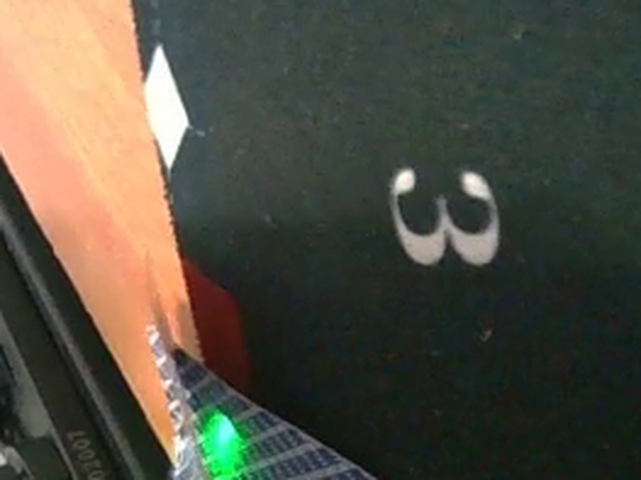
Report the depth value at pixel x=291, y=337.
11.6 centimeters

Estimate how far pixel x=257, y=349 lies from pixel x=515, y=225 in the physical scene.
5.6 centimeters

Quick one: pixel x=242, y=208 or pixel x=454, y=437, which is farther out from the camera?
pixel x=242, y=208

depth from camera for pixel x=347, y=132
9.5 centimeters

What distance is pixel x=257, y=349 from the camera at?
12.6 centimeters

